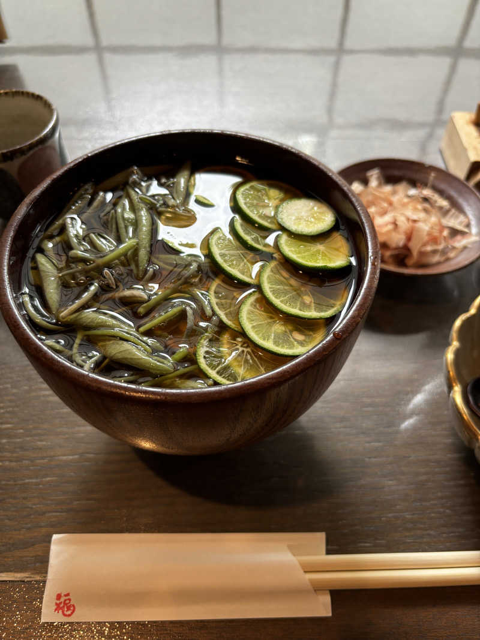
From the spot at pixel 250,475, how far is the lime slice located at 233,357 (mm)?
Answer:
approximately 67 mm
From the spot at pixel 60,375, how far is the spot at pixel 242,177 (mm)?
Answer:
approximately 154 mm
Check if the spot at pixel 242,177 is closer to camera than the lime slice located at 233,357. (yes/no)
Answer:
no
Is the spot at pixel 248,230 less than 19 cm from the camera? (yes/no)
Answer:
no
